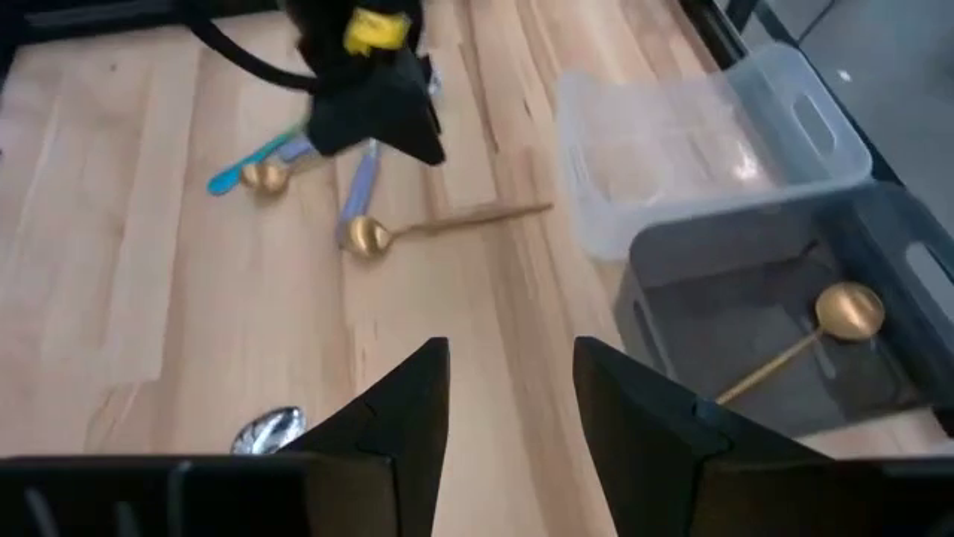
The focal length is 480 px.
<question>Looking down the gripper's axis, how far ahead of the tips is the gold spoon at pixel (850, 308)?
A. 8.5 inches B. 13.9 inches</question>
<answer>A</answer>
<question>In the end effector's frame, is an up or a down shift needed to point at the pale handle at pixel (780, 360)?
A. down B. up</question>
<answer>A</answer>
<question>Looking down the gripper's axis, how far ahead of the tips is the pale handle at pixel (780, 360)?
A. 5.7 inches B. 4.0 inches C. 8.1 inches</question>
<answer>C</answer>
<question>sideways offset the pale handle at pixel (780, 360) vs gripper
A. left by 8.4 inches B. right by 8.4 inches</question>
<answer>B</answer>
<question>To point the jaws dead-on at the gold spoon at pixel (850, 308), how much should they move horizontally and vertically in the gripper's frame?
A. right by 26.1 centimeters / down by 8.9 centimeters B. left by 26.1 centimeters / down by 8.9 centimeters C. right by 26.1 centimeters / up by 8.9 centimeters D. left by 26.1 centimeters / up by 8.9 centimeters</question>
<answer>A</answer>
